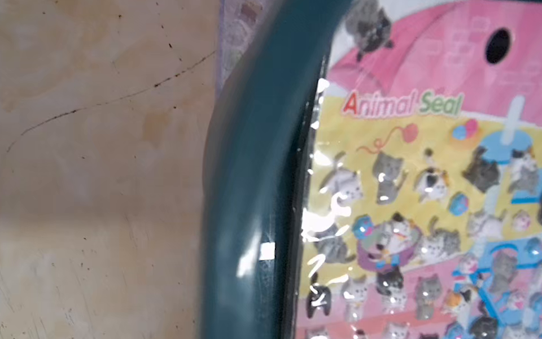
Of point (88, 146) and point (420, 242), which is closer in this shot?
point (420, 242)

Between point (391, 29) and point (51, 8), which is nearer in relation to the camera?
point (391, 29)

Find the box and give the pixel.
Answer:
(235,210)

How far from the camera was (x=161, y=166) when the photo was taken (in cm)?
20.6

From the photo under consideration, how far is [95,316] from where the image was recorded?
0.177 metres

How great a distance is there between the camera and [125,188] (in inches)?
7.71

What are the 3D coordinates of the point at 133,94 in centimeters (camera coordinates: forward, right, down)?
(20.7, -7.7, -3.9)

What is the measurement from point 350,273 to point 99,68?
0.170 meters

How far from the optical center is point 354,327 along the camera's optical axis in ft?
0.359

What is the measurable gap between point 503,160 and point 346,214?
0.052m

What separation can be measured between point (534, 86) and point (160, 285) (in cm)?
16.8

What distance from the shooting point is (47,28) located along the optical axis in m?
0.195

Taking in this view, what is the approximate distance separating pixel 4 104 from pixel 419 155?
191 millimetres

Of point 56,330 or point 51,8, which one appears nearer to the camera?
point 56,330

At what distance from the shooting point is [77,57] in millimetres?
199

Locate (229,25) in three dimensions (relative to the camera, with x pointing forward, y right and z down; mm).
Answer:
(238, -27, -80)

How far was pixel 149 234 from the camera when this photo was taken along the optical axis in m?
0.196

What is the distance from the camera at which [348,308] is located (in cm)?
10.8
